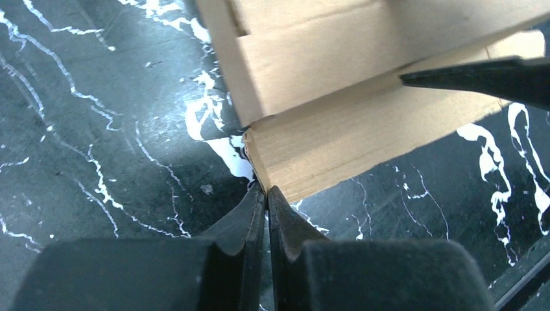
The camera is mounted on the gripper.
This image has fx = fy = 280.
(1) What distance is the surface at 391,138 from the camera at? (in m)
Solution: Around 0.174 meters.
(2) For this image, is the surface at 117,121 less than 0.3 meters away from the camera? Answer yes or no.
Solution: Yes.
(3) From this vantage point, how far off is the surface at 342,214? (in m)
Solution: Around 0.169 meters.
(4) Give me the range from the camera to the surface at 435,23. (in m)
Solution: Around 0.122 meters.
